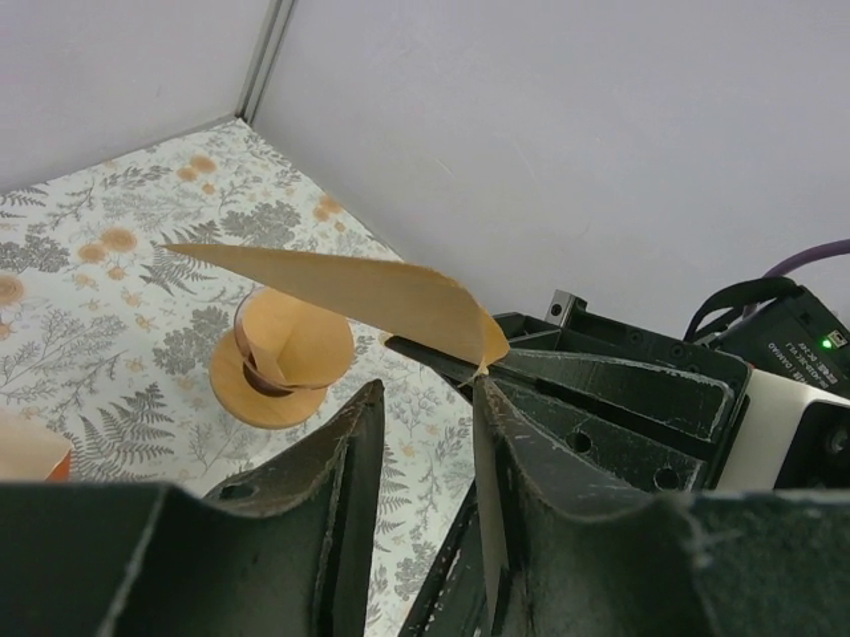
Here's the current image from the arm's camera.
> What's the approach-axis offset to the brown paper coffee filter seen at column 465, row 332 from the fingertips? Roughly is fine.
3 centimetres
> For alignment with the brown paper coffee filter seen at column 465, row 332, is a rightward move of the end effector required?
yep
